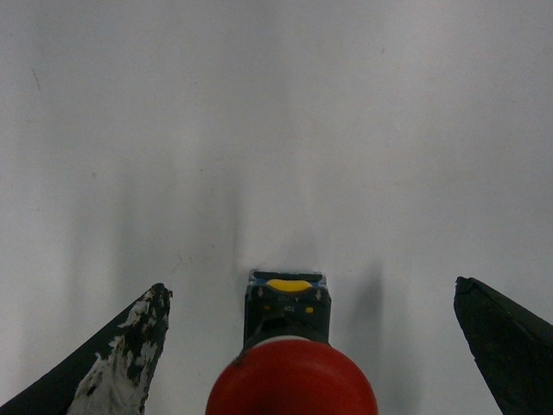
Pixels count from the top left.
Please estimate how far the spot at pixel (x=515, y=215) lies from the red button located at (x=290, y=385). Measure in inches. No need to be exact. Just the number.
5
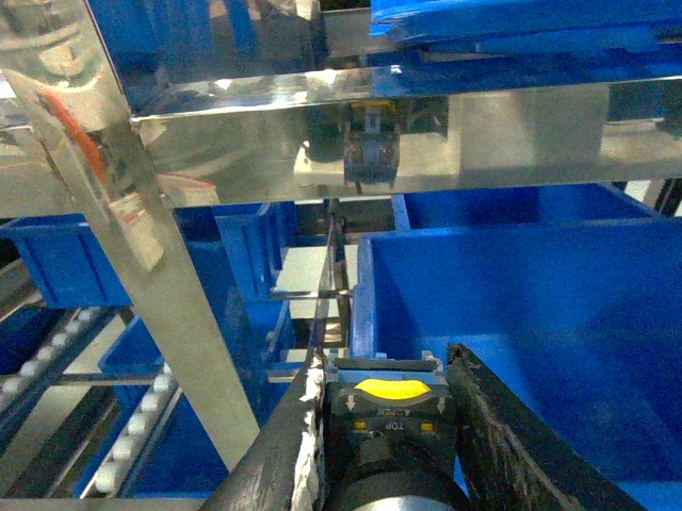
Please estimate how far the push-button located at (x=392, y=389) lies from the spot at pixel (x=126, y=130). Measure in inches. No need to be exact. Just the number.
5
